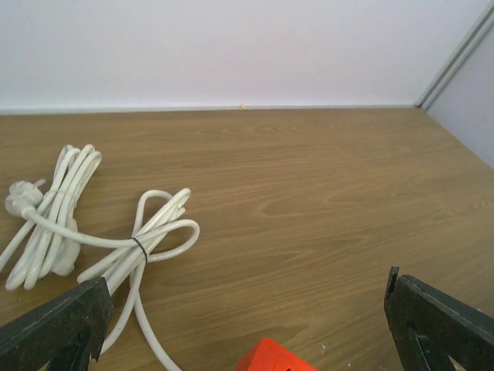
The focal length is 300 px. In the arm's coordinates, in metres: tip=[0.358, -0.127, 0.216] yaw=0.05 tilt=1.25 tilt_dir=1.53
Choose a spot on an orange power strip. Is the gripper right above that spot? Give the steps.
Orange power strip: at (268, 355)
Spot straight below the gripper: below the picture
Offset right in the picture ≈ 0.044 m
Offset up in the picture ≈ 0.018 m
Picture right, in the arm's axes = (cos(yaw), sin(yaw)) = (cos(0.05), sin(0.05)) = (0.999, 0.050)
Picture up, in the arm's axes = (-sin(yaw), cos(yaw)) = (-0.050, 0.999)
Move = offset right × picture right + offset up × picture up = 0.044 × (0.999, 0.050) + 0.018 × (-0.050, 0.999) = (0.043, 0.020) m
New position = tip + move = (0.358, -0.127) + (0.043, 0.020) = (0.401, -0.107) m
Distance to move = √(0.043² + 0.020²) = 0.047 m
Lined up (within 0.02 m)? 0.047 ≥ 0.02, so no
